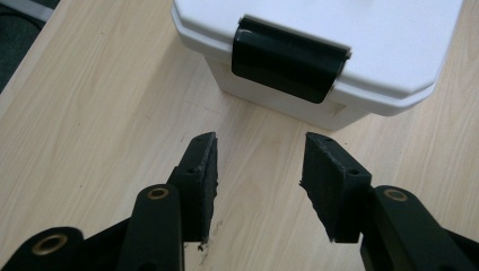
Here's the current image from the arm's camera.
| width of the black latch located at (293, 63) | 1.4 inches |
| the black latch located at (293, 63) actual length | 2.6 inches |
